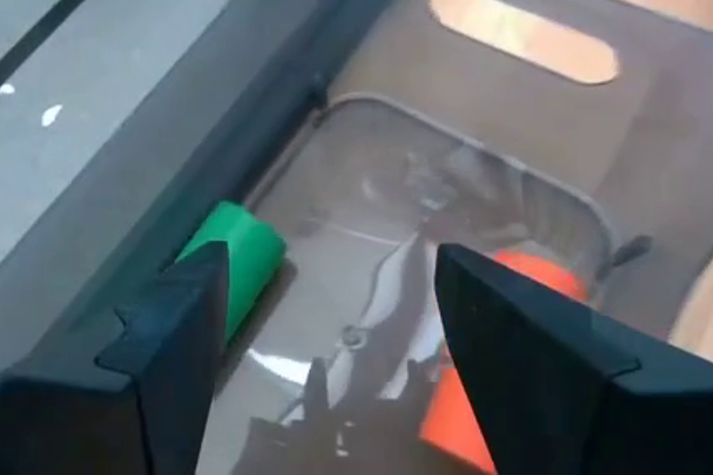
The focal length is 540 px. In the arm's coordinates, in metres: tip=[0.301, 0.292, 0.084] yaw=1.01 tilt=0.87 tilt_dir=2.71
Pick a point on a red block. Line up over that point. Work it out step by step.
Red block: pixel (454, 424)
Going straight down, the gripper lands at: (354, 359)
Offset right in the image ≈ 0.027 m
Offset up in the image ≈ -0.023 m
Image right, in the arm's axes = (cos(yaw), sin(yaw)) = (cos(1.01), sin(1.01)) = (0.532, 0.847)
Image up, in the arm's axes = (-sin(yaw), cos(yaw)) = (-0.847, 0.532)
Move = offset right × image right + offset up × image up = 0.027 × (0.532, 0.847) + (-0.023) × (-0.847, 0.532) = (0.034, 0.011) m
Target = tip + move = (0.301, 0.292) + (0.034, 0.011) = (0.335, 0.303) m
Distance to move = √(0.034² + 0.011²) = 0.036 m
Already lined up (within 0.02 m)? 0.036 ≥ 0.02, so no
